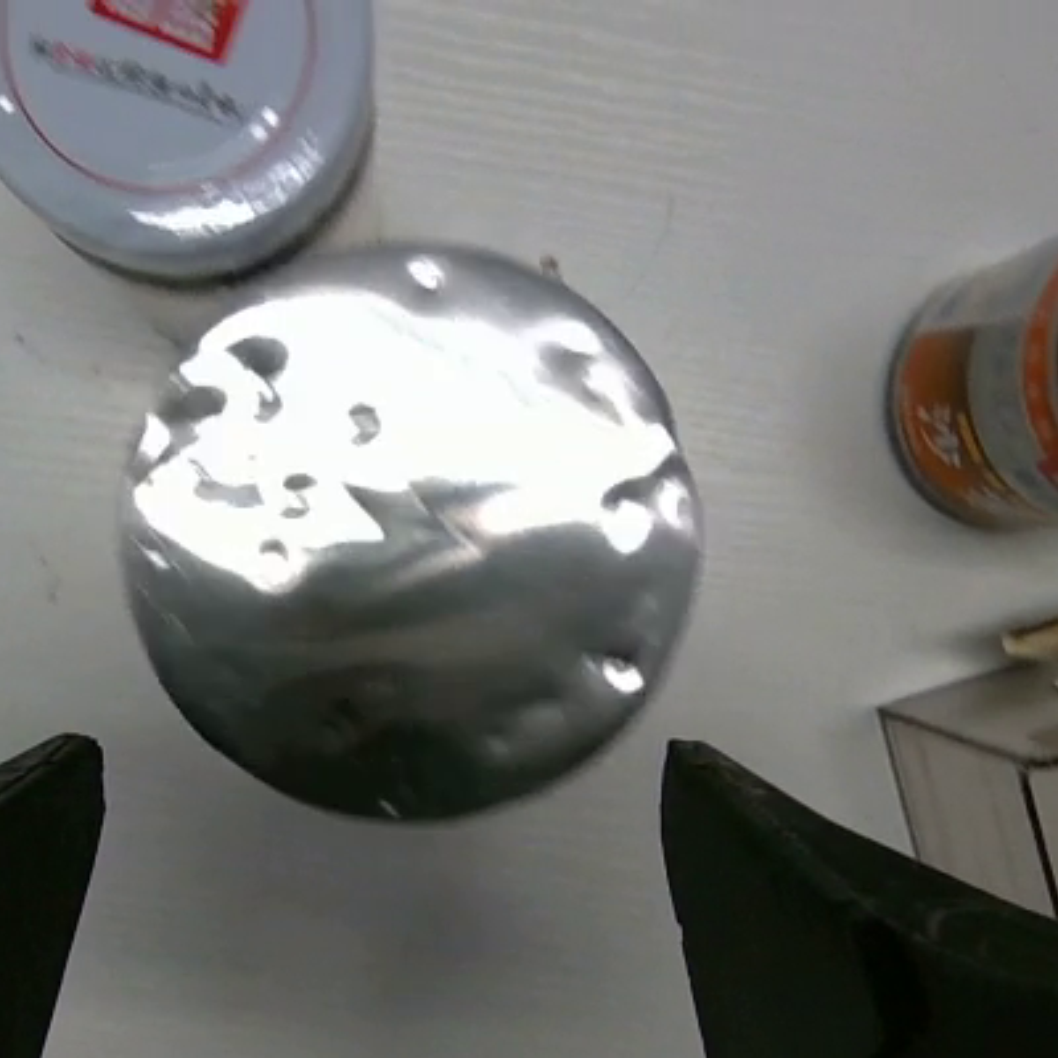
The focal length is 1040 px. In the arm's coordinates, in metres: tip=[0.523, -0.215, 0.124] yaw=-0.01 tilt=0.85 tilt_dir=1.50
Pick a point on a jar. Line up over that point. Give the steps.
Jar: at (183, 138)
Going straight down, the gripper lands at: (365, 697)
Gap right in the image ≈ -0.029 m
Gap up in the image ≈ 0.090 m
Image right, in the arm's axes = (cos(yaw), sin(yaw)) = (cos(-0.01), sin(-0.01)) = (1.000, -0.010)
Image up, in the arm's axes = (-sin(yaw), cos(yaw)) = (0.010, 1.000)
Move = gap right · image right + gap up · image up = -0.029 · (1.000, -0.010) + 0.090 · (0.010, 1.000) = (-0.028, 0.090) m
Goal = tip + move = (0.523, -0.215) + (-0.028, 0.090) = (0.495, -0.125) m
Length of the move = √((-0.028)² + 0.090²) = 0.094 m
Lined up to begin with (within 0.02 m)? 0.094 ≥ 0.02, so no
